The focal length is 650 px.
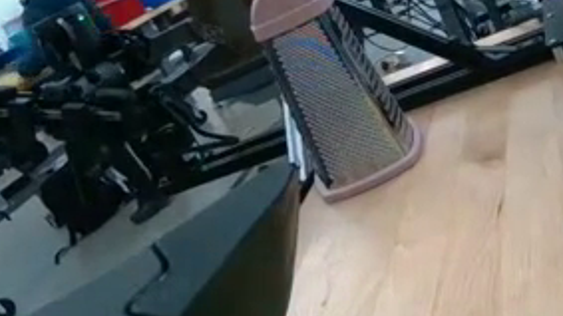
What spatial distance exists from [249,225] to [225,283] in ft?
0.037

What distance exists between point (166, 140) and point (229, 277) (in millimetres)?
903

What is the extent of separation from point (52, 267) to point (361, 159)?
362.3 cm

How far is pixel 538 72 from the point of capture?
2.243ft

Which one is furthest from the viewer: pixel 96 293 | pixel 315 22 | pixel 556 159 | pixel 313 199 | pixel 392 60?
pixel 392 60

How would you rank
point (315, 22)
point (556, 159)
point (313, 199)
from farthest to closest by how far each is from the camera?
point (313, 199) > point (315, 22) > point (556, 159)

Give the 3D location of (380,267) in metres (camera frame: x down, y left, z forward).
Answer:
(0.084, -0.078, 0.506)

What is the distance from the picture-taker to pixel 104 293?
0.069 meters

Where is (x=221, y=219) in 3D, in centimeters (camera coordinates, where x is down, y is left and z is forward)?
(0.8, 0.7, 8.5)

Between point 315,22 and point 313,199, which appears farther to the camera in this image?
point 313,199

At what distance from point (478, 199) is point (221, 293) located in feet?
1.562

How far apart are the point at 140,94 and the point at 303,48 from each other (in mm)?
366

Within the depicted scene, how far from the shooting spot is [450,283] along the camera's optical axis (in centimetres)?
43.8

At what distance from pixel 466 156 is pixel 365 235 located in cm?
12.7

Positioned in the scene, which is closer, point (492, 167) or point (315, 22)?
point (492, 167)

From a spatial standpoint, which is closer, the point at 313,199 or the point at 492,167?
the point at 492,167

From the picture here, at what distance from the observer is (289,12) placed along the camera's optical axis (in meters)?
0.619

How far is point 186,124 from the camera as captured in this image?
971mm

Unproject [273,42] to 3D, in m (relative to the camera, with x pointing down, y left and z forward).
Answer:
(-0.113, 0.006, 0.633)

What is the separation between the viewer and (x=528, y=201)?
0.475 metres

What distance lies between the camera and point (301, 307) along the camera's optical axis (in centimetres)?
51.9

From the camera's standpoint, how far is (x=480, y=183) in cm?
53.8

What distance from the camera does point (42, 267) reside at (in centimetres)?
403.2
